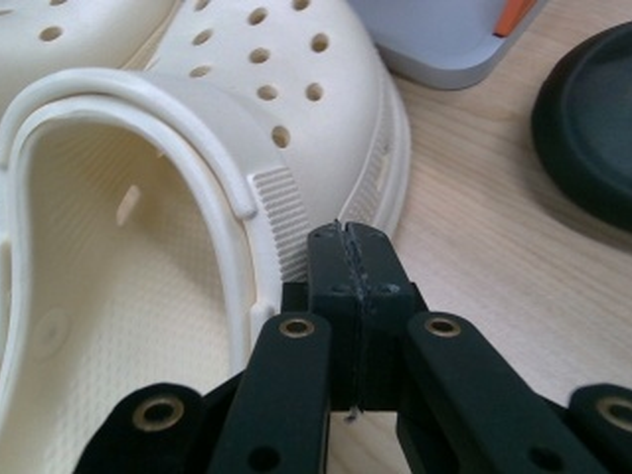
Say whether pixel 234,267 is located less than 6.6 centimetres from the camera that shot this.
no
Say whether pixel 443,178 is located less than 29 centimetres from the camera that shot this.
yes
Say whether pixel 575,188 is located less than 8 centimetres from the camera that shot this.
no
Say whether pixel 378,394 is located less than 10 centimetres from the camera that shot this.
yes
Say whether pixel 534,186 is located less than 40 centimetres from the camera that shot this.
yes
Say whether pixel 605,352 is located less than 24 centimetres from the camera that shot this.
yes
